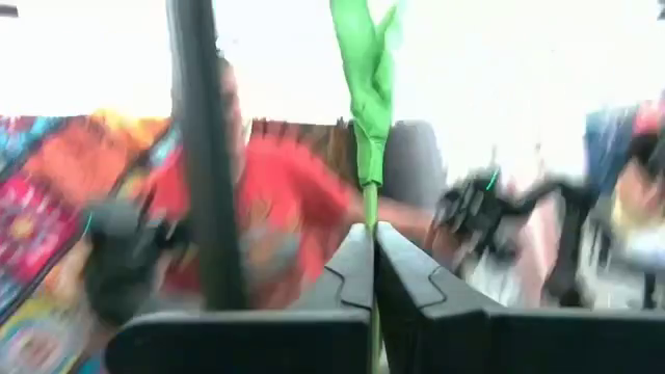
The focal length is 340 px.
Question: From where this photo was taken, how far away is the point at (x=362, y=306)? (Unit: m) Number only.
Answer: 0.059

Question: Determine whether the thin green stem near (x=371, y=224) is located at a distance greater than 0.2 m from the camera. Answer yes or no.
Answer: no

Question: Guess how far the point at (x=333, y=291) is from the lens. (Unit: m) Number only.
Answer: 0.064

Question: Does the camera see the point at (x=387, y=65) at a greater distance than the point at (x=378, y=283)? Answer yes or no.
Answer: yes

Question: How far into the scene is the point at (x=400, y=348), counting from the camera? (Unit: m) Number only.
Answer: 0.071

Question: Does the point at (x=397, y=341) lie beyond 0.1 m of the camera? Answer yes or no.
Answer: no

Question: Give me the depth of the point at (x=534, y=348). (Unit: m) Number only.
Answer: 0.034

